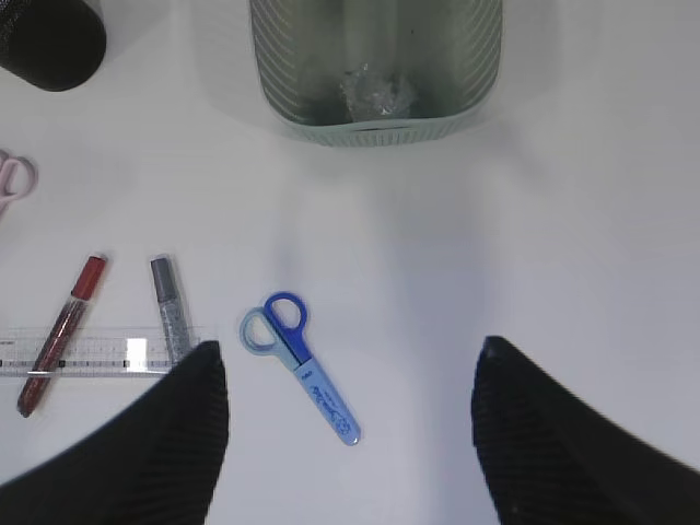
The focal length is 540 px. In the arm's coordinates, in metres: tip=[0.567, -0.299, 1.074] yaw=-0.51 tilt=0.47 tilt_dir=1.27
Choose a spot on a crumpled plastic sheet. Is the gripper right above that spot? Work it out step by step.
Crumpled plastic sheet: at (378, 89)
Spot straight below the gripper: (378, 286)
Error right in the picture ≈ 0.002 m
Error up in the picture ≈ 0.151 m
Picture right, in the arm's axes = (cos(yaw), sin(yaw)) = (cos(-0.51), sin(-0.51)) = (0.873, -0.488)
Picture up, in the arm's axes = (-sin(yaw), cos(yaw)) = (0.488, 0.873)
Move = error right × picture right + error up × picture up = 0.002 × (0.873, -0.488) + 0.151 × (0.488, 0.873) = (0.075, 0.131) m
Goal = tip + move = (0.567, -0.299) + (0.075, 0.131) = (0.642, -0.168) m
Distance to move = √(0.075² + 0.131²) = 0.151 m
Lined up (within 0.02 m)? 0.151 ≥ 0.02, so no
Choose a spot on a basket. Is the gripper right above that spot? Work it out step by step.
Basket: at (327, 128)
Spot straight below the gripper: (378, 286)
Error right in the picture ≈ -0.027 m
Error up in the picture ≈ 0.099 m
Picture right, in the arm's axes = (cos(yaw), sin(yaw)) = (cos(-0.51), sin(-0.51)) = (0.873, -0.488)
Picture up, in the arm's axes = (-sin(yaw), cos(yaw)) = (0.488, 0.873)
Move = error right × picture right + error up × picture up = -0.027 × (0.873, -0.488) + 0.099 × (0.488, 0.873) = (0.025, 0.100) m
Goal = tip + move = (0.567, -0.299) + (0.025, 0.100) = (0.592, -0.199) m
Distance to move = √(0.025² + 0.100²) = 0.103 m
Lined up (within 0.02 m)? 0.103 ≥ 0.02, so no
